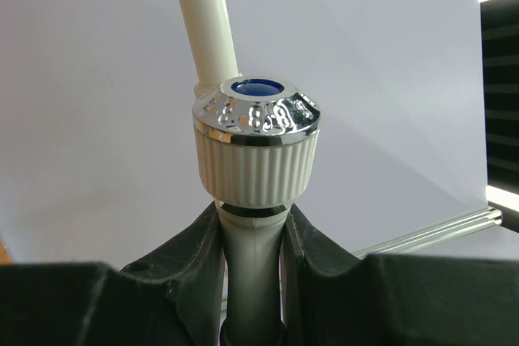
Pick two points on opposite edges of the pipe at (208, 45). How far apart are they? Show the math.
Actual span ≈ 2.4 cm
Opposite edges: (191, 48), (232, 41)
Apparent span = √((232 − 191)² + (48 − 41)²) = 42 px
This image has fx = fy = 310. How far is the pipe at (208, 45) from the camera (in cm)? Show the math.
Distance = focal length × actual span ÷ apparent span = 310 × 2.4 ÷ 42 = 17.7 cm
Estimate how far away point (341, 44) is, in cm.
55.7
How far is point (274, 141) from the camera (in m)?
0.08
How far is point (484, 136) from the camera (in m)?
0.67
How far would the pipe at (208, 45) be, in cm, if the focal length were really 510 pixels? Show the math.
Distance = focal length × actual span ÷ apparent span = 510 × 2.4 ÷ 42 = 29.1 cm
